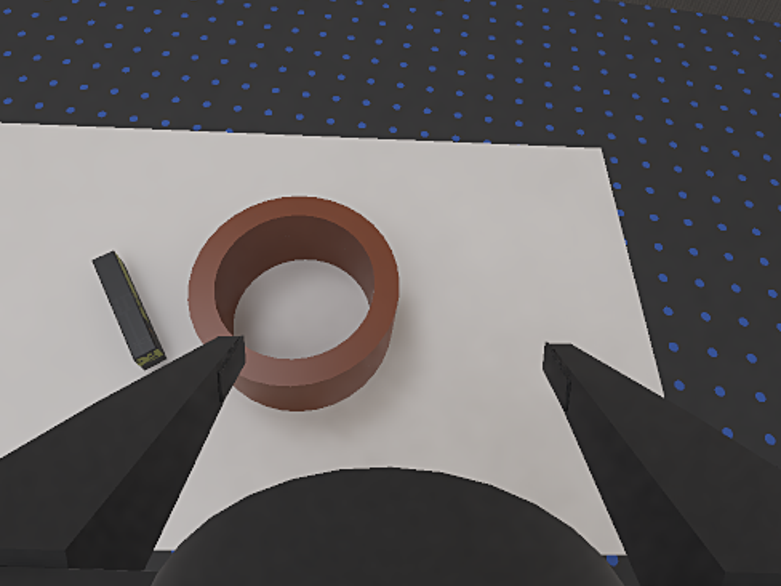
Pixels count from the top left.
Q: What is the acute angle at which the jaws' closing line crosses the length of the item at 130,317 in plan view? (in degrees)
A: 56
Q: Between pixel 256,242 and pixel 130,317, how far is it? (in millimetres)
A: 74
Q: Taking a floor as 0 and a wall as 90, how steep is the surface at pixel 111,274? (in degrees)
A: 1
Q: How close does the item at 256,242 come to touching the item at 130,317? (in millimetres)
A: 23
